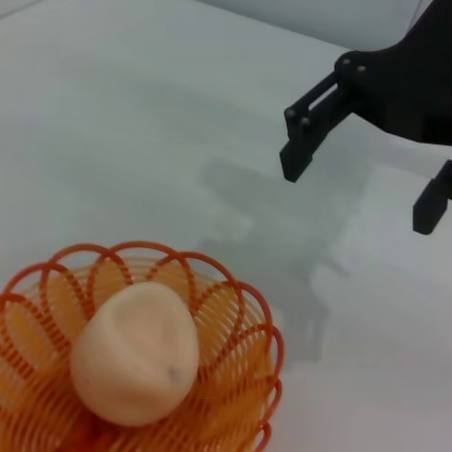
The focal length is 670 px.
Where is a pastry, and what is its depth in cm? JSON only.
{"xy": [135, 355], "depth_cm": 28.0}
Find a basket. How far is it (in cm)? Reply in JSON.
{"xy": [11, 363], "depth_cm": 31.2}
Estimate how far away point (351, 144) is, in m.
0.635
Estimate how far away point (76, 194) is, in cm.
47.6
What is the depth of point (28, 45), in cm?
66.1
